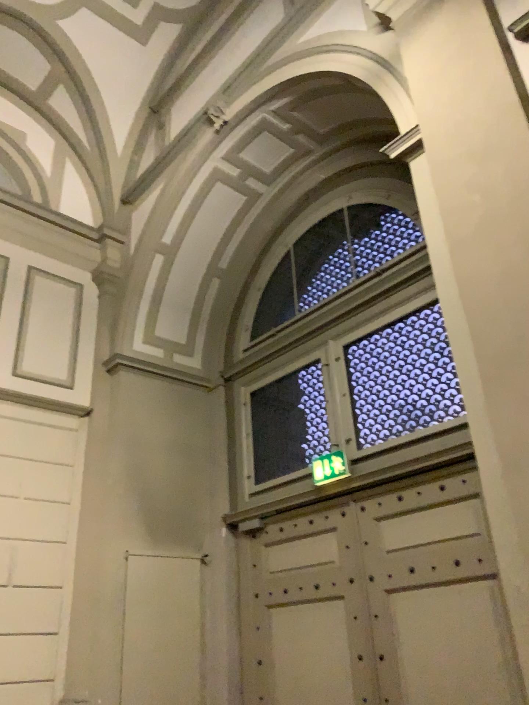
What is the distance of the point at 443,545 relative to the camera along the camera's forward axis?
13.1 feet

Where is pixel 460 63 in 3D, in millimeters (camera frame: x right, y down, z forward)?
(1092, -1564, 3266)

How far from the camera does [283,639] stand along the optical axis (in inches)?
190

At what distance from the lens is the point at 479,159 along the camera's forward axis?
2.97 m

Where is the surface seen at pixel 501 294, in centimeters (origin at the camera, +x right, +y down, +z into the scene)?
(107, -23, 266)

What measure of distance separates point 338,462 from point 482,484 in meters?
2.13

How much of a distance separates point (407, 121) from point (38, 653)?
484 cm

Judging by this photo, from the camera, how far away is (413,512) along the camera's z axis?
13.9ft

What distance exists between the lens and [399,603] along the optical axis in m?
4.11

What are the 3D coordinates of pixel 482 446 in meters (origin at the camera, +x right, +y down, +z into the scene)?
(0.99, 0.46, 2.66)

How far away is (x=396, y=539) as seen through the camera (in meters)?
4.28

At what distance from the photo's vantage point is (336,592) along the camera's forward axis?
4.52m

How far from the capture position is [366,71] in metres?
4.16

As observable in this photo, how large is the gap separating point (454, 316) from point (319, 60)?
267 centimetres

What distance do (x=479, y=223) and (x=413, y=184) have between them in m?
0.81

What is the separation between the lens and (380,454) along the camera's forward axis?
4.53 meters
